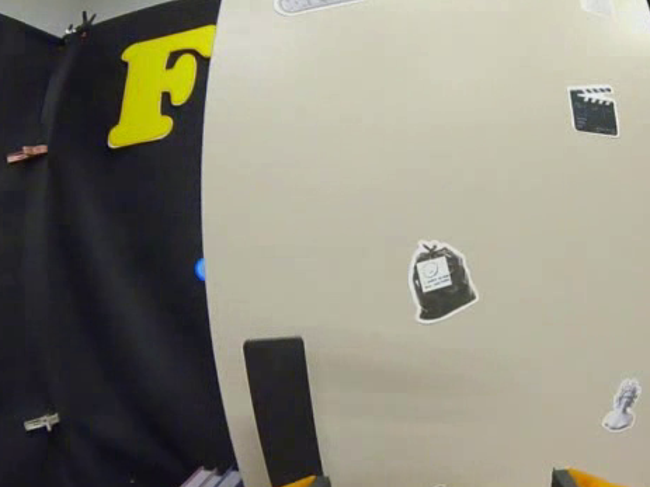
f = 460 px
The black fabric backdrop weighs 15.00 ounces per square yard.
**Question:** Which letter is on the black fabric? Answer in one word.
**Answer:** F

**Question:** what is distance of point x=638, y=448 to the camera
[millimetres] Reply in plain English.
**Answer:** Roughly 285mm.

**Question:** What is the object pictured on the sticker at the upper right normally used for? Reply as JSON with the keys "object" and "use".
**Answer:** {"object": "clapperboard", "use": "marking the start of a take when filming"}

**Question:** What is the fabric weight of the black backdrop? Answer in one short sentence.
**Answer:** The black backdrop's fabric weight is 15.00 ounces per square yard.

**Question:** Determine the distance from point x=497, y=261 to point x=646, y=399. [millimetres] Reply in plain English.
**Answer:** The distance is about 197mm.

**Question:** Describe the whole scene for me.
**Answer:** A pale beige surface with a few black, white and grey stickers fills most of the view, with a long dark strip near its lower left. To the left hangs black fabric with a big yellow shape on it and small clips along a fold. Bits of orange and black, probably the gripper's fingers, show at the bottom edge.

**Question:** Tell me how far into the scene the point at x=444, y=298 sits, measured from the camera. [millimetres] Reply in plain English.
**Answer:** 280mm from the camera.

